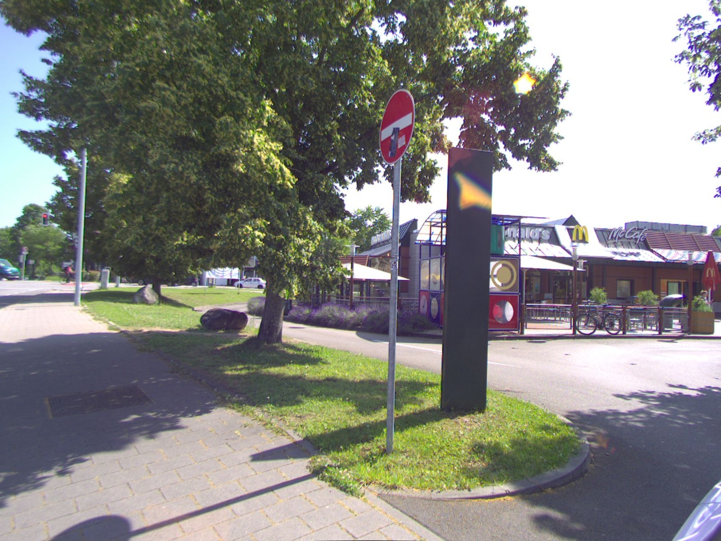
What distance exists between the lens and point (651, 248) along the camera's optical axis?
27801mm

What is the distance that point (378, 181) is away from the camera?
31.7 ft

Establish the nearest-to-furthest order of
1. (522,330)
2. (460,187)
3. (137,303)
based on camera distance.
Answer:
(460,187) < (522,330) < (137,303)

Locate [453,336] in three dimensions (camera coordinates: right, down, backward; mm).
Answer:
(2968, 2020, -14176)

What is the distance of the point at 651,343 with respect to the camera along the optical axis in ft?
44.8

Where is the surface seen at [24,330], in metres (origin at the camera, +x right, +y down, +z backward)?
(-7.28, 1.26, -9.88)

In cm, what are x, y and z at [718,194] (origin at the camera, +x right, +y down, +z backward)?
(786, -162, -965)

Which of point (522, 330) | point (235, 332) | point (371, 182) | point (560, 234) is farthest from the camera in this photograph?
point (560, 234)

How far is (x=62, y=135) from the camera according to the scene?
7.39 metres

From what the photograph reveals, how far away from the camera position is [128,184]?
5.20 m

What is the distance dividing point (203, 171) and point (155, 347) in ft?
14.8

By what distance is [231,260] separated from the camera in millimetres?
4394

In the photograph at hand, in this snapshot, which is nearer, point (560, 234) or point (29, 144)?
point (29, 144)

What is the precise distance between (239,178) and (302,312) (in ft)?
47.5

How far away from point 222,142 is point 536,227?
25.9m

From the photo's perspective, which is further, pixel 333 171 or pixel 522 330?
pixel 522 330

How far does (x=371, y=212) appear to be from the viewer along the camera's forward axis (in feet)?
148

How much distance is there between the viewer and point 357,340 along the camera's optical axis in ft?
41.6

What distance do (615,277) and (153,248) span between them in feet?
97.0

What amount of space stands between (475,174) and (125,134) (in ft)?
12.7

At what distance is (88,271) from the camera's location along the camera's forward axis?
5873 centimetres

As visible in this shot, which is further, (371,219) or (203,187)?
(371,219)

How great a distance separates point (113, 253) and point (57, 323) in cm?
1159
